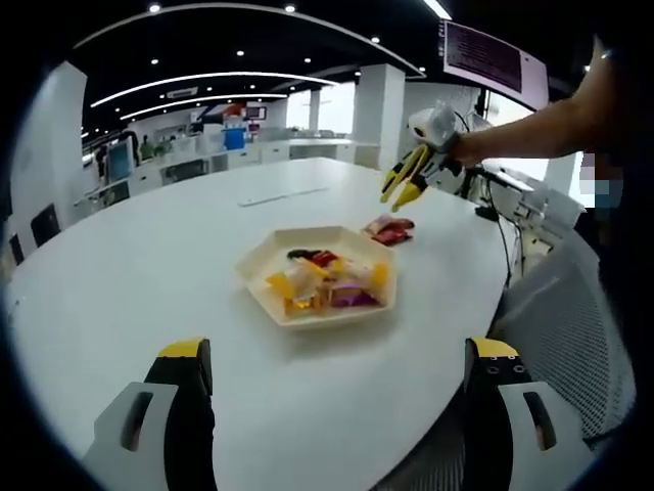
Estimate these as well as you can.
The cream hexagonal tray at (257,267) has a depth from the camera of 28 centimetres.
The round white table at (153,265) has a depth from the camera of 28 centimetres.
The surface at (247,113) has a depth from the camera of 425 centimetres.
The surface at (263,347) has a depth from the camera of 19 centimetres.
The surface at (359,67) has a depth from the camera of 361 centimetres.
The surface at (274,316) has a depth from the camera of 20 centimetres.
